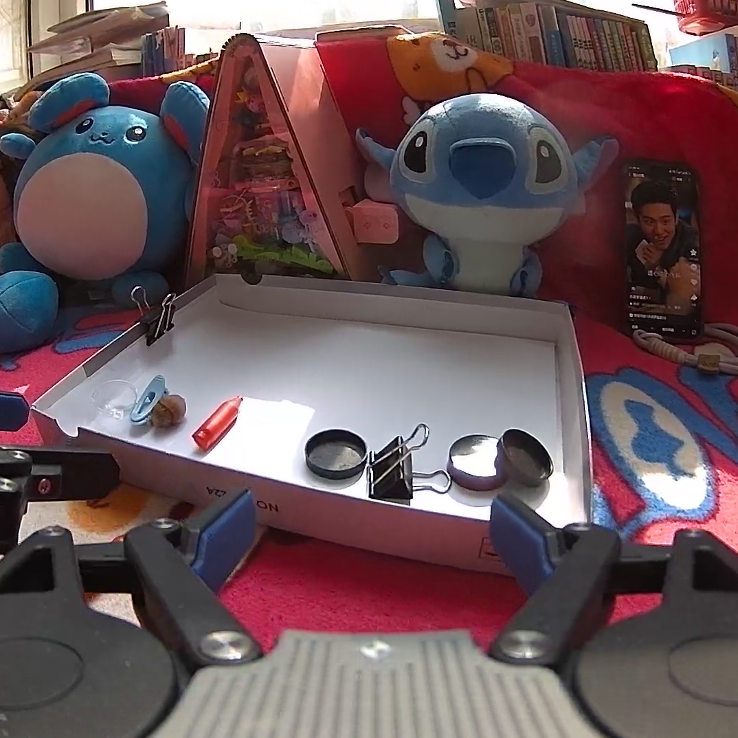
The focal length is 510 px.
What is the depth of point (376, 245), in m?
0.426
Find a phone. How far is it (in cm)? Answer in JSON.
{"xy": [664, 258], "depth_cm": 39.0}
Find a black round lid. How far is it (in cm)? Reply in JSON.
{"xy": [335, 453], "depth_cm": 27.3}
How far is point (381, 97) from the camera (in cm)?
43.8
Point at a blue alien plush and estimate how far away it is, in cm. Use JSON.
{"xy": [106, 189], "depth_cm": 39.4}
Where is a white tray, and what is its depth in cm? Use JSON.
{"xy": [374, 361], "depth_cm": 35.9}
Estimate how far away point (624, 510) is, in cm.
23.2
